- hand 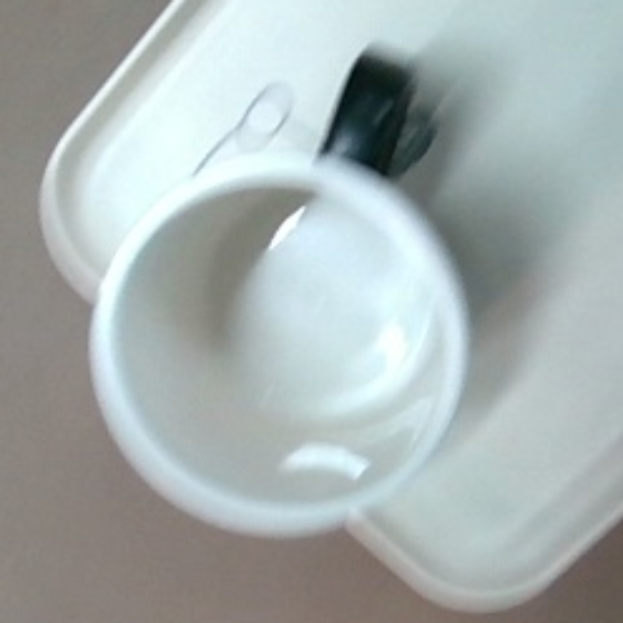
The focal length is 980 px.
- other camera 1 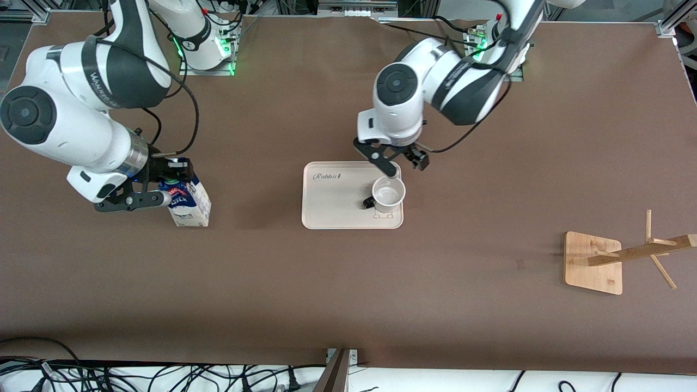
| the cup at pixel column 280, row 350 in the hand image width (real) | 108 mm. |
